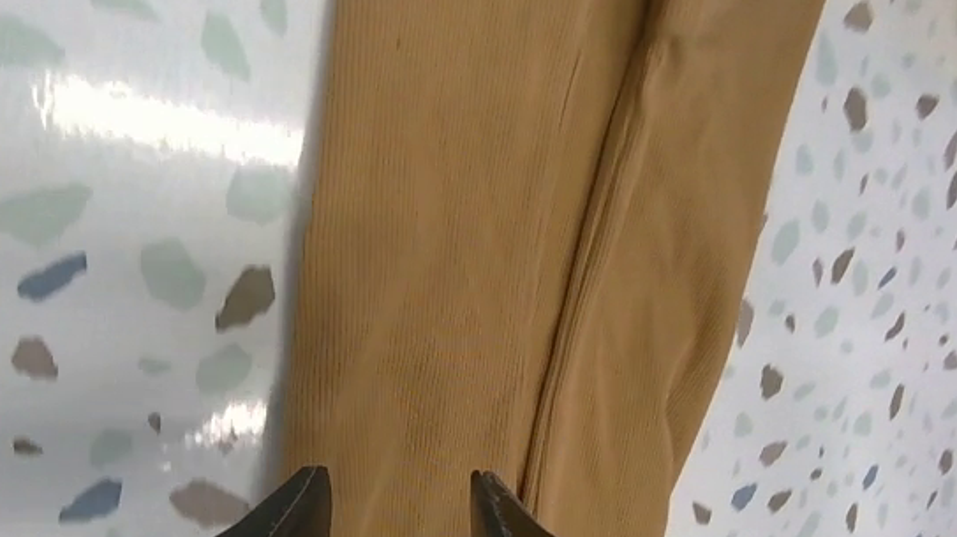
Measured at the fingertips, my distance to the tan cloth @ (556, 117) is five inches.
